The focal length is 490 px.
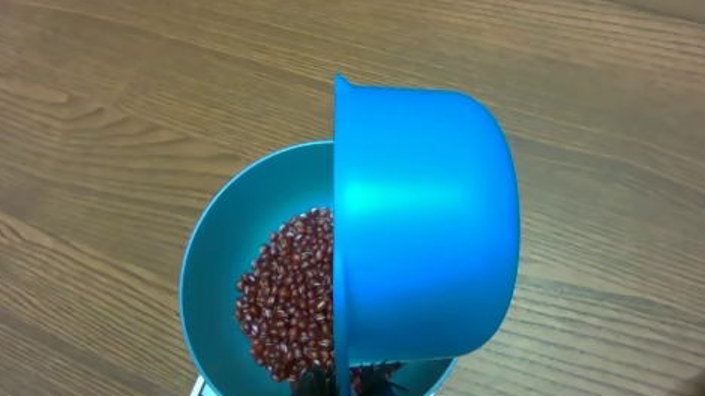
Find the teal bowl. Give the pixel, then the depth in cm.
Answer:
(215, 243), 30.3 cm

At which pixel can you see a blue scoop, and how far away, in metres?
(422, 221), 0.086 metres

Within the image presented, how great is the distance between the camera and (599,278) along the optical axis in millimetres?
352

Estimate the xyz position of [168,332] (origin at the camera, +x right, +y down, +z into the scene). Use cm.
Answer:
(-14.1, 10.3, 37.0)

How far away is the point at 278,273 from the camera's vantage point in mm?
321

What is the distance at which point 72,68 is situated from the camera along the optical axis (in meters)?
0.475

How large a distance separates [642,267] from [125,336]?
393 mm

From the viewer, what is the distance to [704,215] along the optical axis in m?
0.360

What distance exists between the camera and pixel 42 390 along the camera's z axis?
0.363 metres

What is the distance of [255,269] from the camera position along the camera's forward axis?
32.9 centimetres

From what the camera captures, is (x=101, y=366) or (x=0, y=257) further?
(x=0, y=257)

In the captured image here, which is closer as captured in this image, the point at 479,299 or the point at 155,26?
the point at 479,299

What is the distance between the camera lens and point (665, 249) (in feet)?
1.161

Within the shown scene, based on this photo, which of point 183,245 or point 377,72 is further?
point 377,72

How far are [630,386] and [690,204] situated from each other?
14.6cm

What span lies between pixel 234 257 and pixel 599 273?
0.262 meters

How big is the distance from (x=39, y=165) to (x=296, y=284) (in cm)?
28.7

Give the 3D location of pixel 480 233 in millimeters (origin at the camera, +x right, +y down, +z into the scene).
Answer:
(23, 6, 88)

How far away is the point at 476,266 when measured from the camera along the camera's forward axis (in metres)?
0.088
